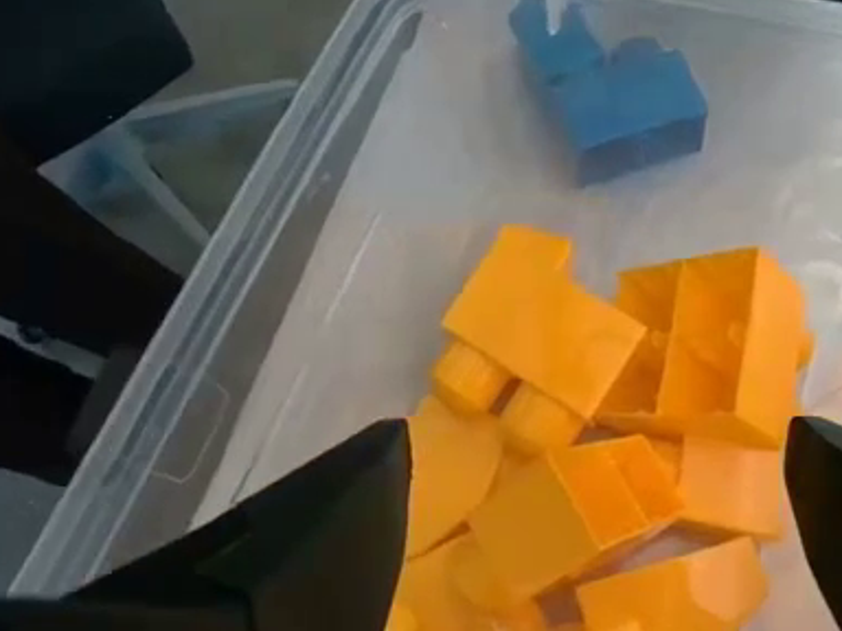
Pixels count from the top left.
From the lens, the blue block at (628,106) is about 31.8 centimeters away.
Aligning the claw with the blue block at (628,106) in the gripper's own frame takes 3.3 centimeters to the right and 4.2 centimeters up.
